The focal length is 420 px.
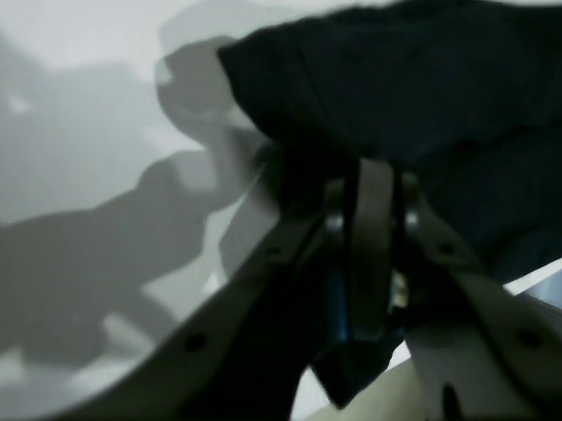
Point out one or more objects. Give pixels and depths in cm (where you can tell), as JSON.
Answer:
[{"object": "t-shirt", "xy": [516, 105]}, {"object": "glossy white tabletop", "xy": [52, 45], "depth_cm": 12.1}]

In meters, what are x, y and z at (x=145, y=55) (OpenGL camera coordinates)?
(-0.038, 0.045, -0.131)

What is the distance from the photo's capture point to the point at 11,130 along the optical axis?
0.123 metres

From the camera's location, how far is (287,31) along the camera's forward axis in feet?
0.480

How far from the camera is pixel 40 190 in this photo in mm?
131

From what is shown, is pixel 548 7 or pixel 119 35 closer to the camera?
pixel 119 35

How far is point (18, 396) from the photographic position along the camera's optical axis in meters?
0.147

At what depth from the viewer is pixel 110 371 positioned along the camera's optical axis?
15.8 cm

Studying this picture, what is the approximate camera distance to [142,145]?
139mm

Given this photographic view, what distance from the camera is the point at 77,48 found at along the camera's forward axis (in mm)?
124

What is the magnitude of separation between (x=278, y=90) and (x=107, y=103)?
5.0cm

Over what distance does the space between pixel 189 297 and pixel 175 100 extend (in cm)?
7.0

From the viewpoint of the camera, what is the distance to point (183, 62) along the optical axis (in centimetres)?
13.7

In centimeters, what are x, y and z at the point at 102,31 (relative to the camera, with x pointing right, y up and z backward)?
(-4.7, 4.9, -12.5)

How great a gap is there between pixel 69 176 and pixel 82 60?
0.032 m

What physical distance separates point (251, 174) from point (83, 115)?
54mm
